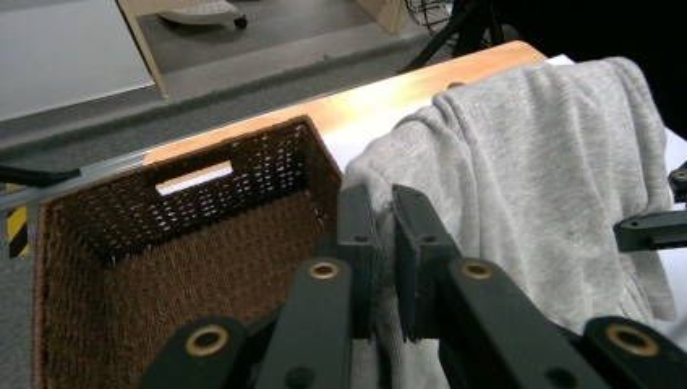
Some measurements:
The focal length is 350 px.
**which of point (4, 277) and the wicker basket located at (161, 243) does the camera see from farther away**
Point (4, 277)

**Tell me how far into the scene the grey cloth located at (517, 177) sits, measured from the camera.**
7.5 in

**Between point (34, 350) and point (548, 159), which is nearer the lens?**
Point (548, 159)

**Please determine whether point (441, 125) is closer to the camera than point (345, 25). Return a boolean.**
True

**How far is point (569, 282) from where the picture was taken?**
7.4 in

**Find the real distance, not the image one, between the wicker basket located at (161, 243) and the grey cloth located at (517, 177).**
15.0 in

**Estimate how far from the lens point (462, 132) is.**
6.9 in

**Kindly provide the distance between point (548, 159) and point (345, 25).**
73.6 in

